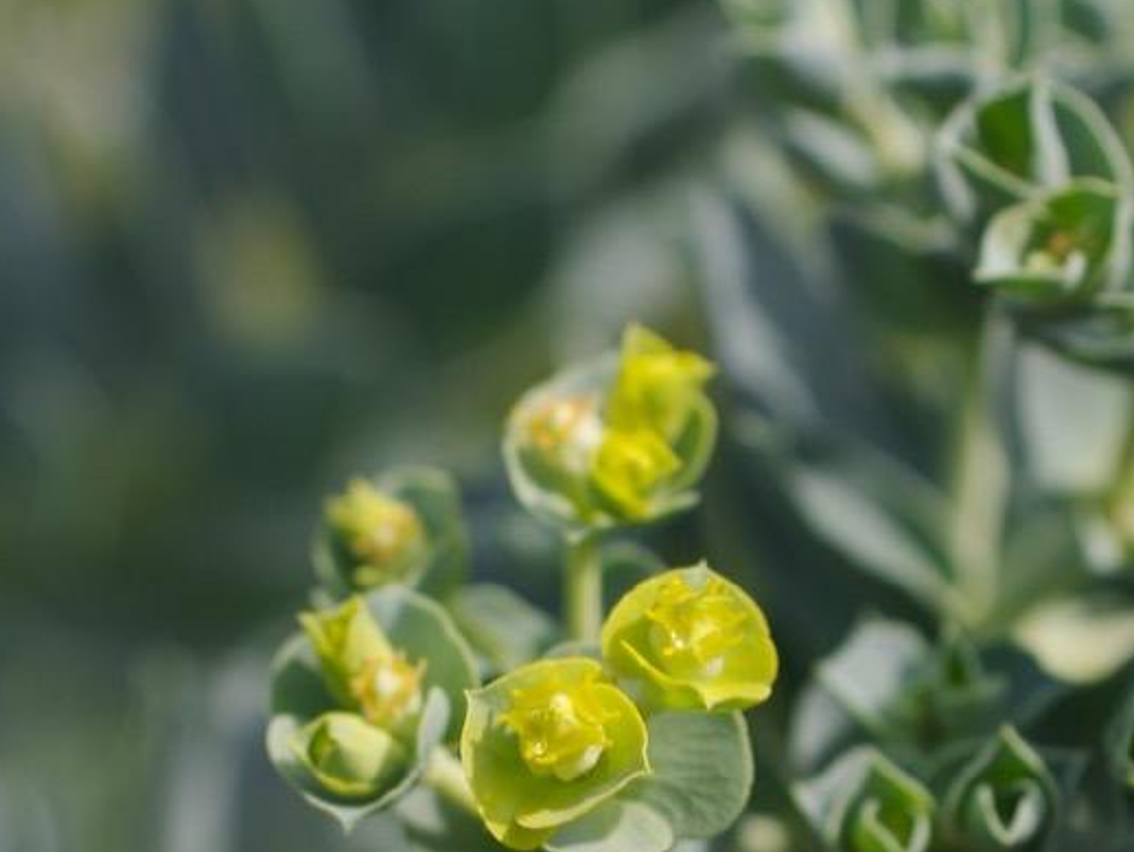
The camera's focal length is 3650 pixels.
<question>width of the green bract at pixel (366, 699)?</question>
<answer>About 0.6 inches</answer>
